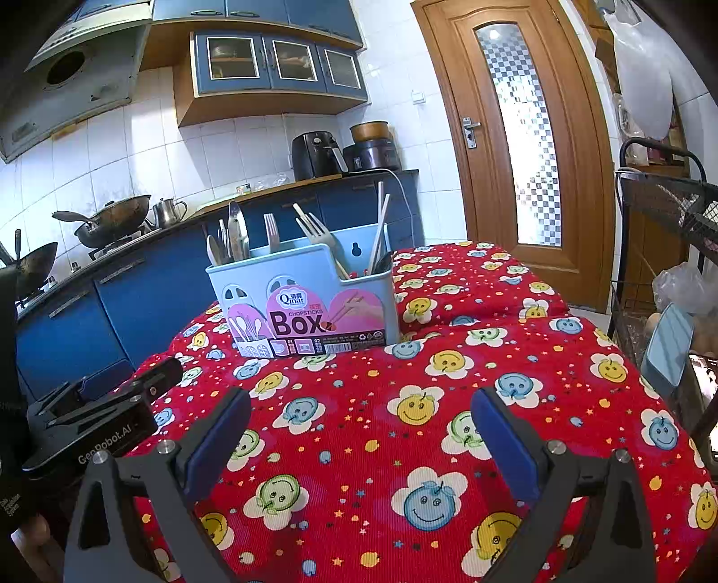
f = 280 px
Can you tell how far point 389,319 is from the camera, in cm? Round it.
About 26 centimeters from the camera.
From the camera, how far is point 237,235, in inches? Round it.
12 inches, roughly.
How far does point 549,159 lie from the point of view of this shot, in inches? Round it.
Approximately 38 inches.
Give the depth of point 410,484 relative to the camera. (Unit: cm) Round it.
13 centimeters.
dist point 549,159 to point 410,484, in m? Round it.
Roughly 1.51 meters.
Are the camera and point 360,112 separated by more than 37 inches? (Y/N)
Y
